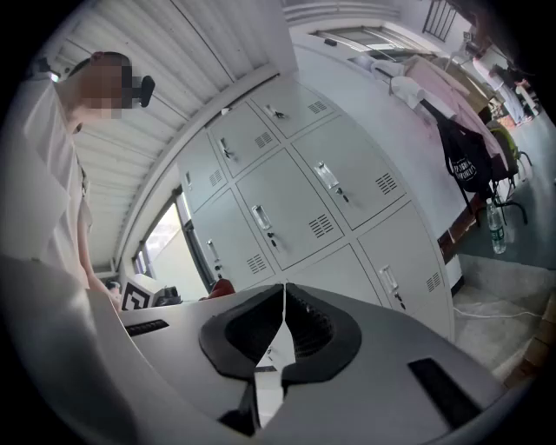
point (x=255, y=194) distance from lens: 53 cm
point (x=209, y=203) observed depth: 60 cm
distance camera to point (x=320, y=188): 46 cm
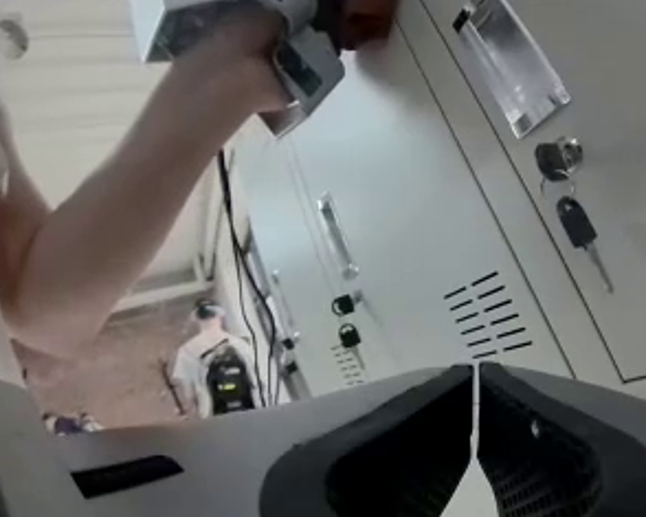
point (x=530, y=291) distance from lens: 18 cm
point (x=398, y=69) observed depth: 25 cm
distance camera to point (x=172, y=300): 460 cm
